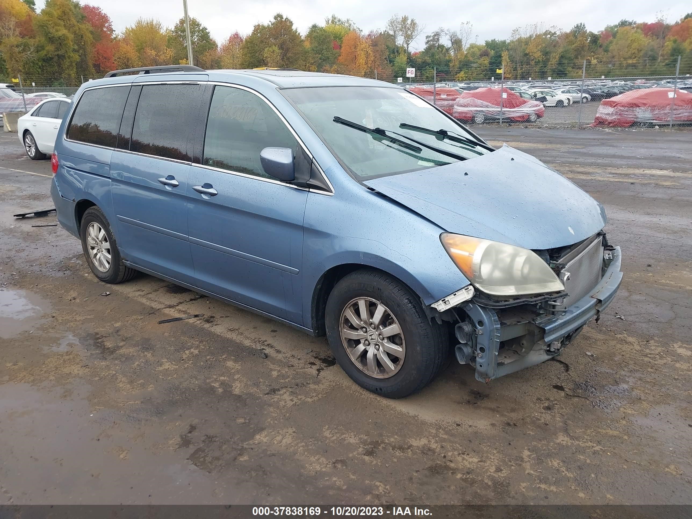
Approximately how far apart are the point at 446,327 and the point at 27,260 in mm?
5426

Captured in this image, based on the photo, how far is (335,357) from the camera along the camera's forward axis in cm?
377

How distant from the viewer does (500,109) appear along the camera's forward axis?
23.3 m

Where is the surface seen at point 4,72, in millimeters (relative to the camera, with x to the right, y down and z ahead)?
(-35180, -19228, 57344)

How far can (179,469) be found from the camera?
9.50 feet

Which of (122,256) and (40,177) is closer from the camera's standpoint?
(122,256)

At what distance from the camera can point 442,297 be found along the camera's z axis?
296 centimetres

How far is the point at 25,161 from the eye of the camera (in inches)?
589

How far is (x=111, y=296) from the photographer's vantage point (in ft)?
17.5

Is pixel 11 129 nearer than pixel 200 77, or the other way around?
pixel 200 77

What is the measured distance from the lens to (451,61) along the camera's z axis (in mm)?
67562

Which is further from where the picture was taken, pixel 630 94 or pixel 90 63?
pixel 90 63

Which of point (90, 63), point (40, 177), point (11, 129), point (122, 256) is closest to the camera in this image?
point (122, 256)

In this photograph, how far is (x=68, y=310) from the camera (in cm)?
504

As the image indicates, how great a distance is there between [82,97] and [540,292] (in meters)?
4.79

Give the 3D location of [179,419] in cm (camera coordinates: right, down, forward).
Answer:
(-100, 96, 334)

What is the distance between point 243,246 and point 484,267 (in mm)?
1756

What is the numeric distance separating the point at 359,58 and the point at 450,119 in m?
59.9

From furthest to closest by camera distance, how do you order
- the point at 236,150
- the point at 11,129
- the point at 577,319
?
the point at 11,129 → the point at 236,150 → the point at 577,319

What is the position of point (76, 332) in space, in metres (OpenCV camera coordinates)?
(-2.21, 0.60, 4.57)

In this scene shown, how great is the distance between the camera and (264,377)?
150 inches

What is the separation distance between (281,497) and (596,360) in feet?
7.99

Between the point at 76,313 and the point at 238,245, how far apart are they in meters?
2.01
